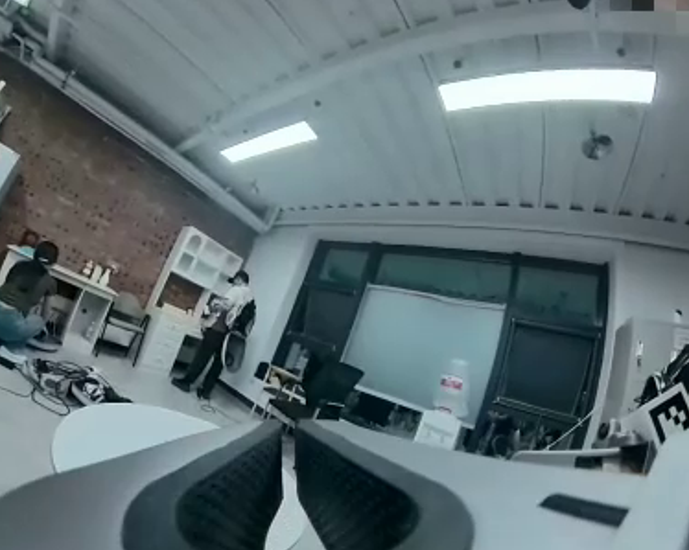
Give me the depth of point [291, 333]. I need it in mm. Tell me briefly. From where the picture was taken, point [291, 333] is about 3770 mm away.
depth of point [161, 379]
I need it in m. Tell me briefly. The z-distance from the camera to point [161, 379] is 2.561 m.
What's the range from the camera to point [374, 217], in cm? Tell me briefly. Measured from the camera, point [374, 217] is 343.2 cm away.
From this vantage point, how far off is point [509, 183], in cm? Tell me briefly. The distance between the lens and point [509, 183] is 241.6 cm.
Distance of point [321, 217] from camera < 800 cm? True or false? true
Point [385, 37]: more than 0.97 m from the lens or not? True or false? true
